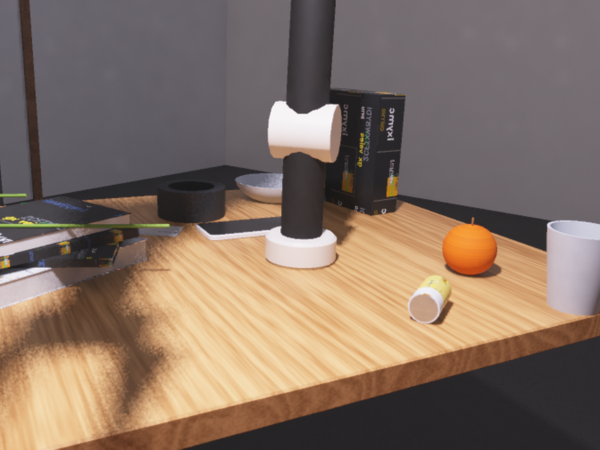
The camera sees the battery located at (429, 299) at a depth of 630 millimeters.
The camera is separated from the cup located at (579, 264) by 657 millimeters.
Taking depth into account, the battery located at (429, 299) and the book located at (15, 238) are 433 millimeters apart.
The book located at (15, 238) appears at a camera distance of 645 millimeters.
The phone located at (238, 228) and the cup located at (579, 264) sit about 472 millimeters from each other.
